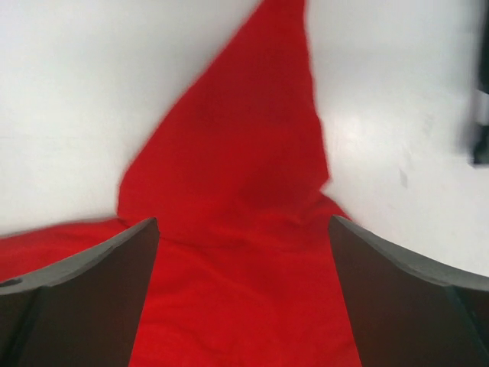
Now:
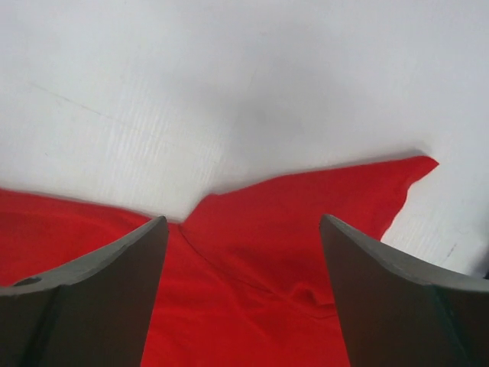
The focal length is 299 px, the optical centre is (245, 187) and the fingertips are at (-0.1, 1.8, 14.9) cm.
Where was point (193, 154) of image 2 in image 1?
[96, 136]
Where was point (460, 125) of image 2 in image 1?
out of view
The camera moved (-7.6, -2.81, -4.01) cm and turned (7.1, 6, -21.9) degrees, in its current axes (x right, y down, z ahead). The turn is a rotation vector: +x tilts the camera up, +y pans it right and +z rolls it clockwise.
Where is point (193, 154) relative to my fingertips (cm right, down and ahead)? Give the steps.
Same point in image 1: (96, 136)
Lens distortion: small
With the camera's turn undone = (96, 136) rotated by (-7.1, -6, 21.9) degrees = (84, 112)
Shift in x = 84 − 193 = -109 px
Pixels from centre = 84 − 245 = -161 px
Depth = (focal length × move right − pixels from centre × move ahead) ÷ shift = (299 × (-7.6) − (-161) × (-4.01)) ÷ (-109) = (-2272.4 − 645.61) ÷ (-109) = -2918.01 ÷ (-109) = 26.8 cm
Right of the camera = (x − centre x) × depth ÷ focal length = (193 − 245) × 26.8 ÷ 299 = -4.7 cm
Down from the camera = (y − centre y) × depth ÷ focal length = (154 − 187) × 26.8 ÷ 299 = -3.0 cm
From the fingertips = (right, down, depth) − fingertips = (-4.7, -3.0, 26.8) − (-0.1, 1.8, 14.9) = (-4.6, -4.8, 11.9) cm
Between the fingers? no
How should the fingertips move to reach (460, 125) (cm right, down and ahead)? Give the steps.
Same point in image 1: out of view, so can't triangulate
Depth by eye ≈ 24.6 cm
Right of the camera ≈ 17.9 cm
Down from the camera ≈ -5.2 cm
From the fingertips = (right, down, depth) − fingertips = (17.9, -5.2, 24.6) − (-0.1, 1.8, 14.9) = (18.0, -7.0, 9.7) cm
Between the fingers? no
